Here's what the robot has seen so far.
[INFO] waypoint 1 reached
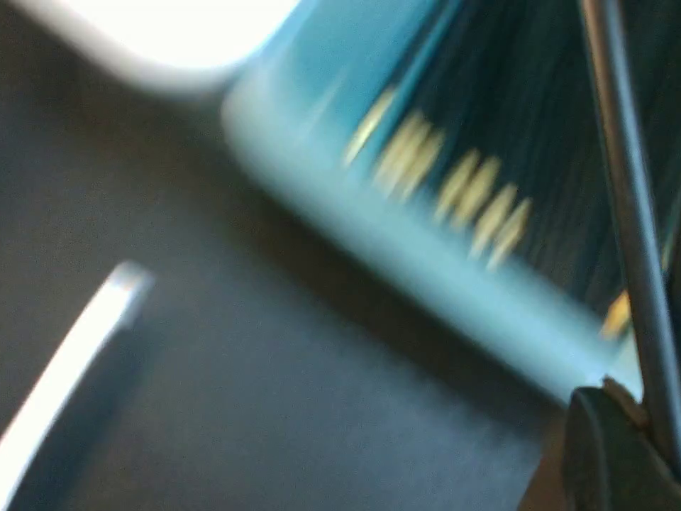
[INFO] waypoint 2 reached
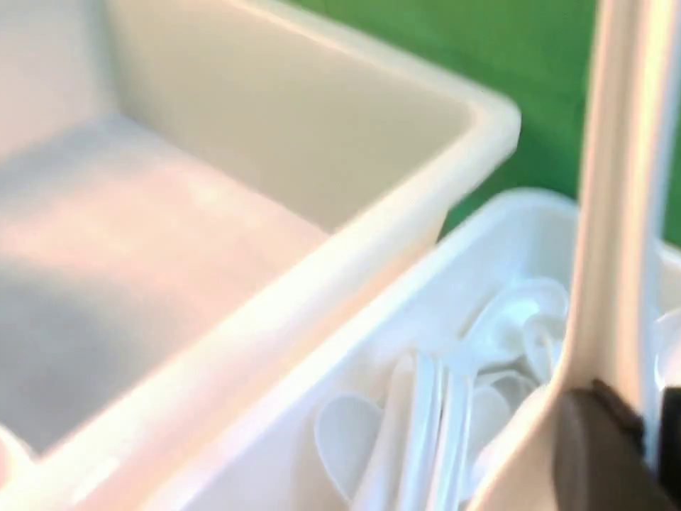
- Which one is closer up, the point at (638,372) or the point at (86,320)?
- Measured from the camera, the closer of the point at (638,372) and the point at (86,320) is the point at (638,372).
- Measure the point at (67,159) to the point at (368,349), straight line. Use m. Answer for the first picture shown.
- The distance separating the point at (67,159) and the point at (368,349) is roughly 0.16 metres.
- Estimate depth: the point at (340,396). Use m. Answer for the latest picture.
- From where the picture was taken, the point at (340,396) is about 0.29 metres away.
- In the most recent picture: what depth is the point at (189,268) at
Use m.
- The picture puts the point at (189,268) at a depth of 0.50 metres.
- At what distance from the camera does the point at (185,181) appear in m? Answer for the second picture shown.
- The distance from the camera to the point at (185,181) comes out to 0.58 metres.
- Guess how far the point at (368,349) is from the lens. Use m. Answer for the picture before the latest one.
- Along the camera's viewing axis, the point at (368,349) is 0.30 metres out.
